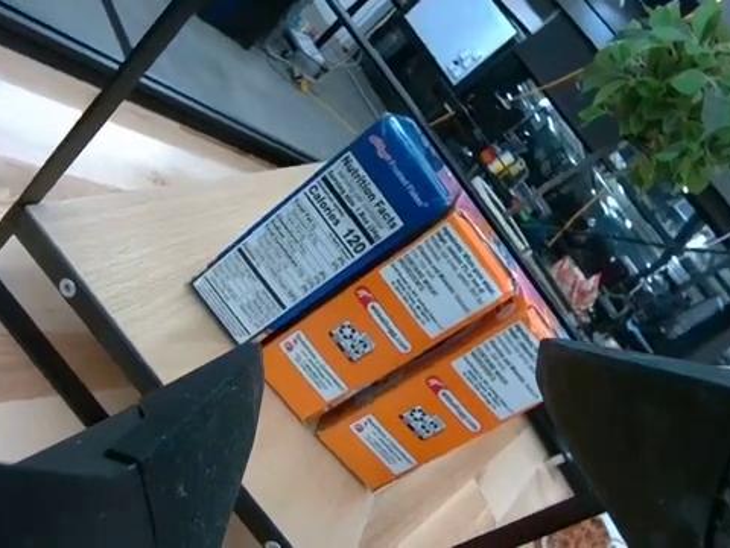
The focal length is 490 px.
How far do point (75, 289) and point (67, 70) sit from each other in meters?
0.224

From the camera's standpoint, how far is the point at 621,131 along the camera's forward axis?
47.1 centimetres

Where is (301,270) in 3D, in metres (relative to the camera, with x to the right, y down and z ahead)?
(-0.026, -0.002, 0.202)

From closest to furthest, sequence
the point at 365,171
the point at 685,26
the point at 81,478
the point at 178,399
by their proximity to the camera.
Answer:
the point at 81,478, the point at 178,399, the point at 365,171, the point at 685,26

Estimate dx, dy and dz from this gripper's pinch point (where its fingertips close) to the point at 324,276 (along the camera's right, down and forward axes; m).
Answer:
(-0.024, -0.018, 0.090)

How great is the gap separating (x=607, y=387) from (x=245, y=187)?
0.278 meters

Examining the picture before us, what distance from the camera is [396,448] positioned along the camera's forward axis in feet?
0.753

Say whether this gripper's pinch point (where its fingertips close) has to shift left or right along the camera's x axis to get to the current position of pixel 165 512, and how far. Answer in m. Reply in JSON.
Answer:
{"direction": "left", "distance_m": 0.035}

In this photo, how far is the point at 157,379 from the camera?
18.5 centimetres

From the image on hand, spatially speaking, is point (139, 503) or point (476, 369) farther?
point (476, 369)

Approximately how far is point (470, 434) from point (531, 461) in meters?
0.477

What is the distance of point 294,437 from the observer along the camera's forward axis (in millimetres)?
230

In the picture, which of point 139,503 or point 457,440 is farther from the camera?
point 457,440

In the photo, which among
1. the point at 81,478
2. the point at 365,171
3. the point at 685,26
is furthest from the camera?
the point at 685,26

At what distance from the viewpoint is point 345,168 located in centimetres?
18.1

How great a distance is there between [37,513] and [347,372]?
0.174 meters

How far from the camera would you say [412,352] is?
0.667 ft

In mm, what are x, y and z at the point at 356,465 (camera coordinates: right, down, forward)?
(-4, 93, 240)

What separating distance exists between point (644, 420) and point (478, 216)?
0.427ft

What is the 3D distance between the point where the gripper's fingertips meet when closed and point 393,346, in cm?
9.6

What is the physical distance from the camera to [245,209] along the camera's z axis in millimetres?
305

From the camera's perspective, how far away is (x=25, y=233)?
0.186m

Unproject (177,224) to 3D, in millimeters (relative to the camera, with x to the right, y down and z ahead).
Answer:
(-95, -25, 247)

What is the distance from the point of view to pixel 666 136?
0.451 metres

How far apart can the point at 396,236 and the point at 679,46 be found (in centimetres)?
40.7

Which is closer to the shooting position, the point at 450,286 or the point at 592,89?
the point at 450,286

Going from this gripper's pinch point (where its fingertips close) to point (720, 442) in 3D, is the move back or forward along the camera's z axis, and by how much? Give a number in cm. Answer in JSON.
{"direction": "back", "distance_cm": 5.0}
